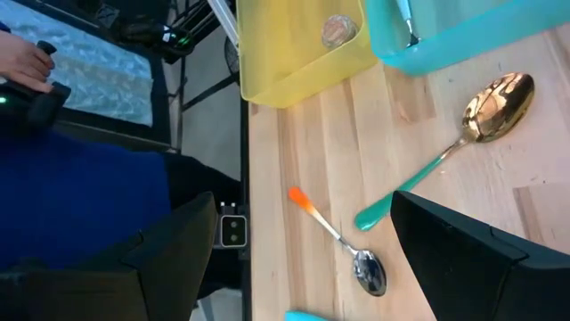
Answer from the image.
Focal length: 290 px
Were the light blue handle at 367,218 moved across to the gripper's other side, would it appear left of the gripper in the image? Yes
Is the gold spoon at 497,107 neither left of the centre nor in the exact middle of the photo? Yes
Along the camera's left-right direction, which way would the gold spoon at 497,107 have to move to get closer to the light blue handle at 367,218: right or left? Left
